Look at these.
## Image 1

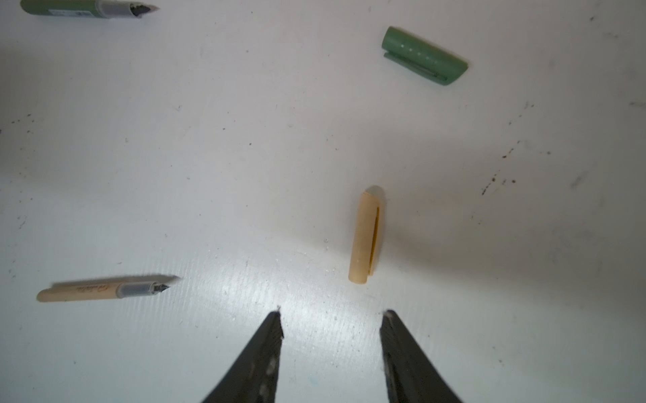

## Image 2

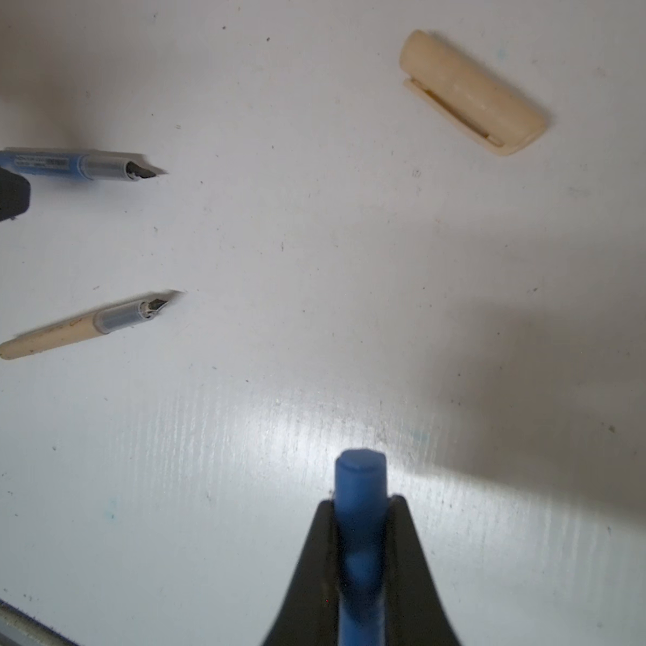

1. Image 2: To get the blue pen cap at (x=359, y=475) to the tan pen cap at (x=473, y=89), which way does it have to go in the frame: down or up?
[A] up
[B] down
A
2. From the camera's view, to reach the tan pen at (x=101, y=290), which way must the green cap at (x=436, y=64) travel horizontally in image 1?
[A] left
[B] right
A
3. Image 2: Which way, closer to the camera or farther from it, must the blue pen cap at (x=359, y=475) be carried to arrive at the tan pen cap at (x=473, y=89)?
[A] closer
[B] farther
B
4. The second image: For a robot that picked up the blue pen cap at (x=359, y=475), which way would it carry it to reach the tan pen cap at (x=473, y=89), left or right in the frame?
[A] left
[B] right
B
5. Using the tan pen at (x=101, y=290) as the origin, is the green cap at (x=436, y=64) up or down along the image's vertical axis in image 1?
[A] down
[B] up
B
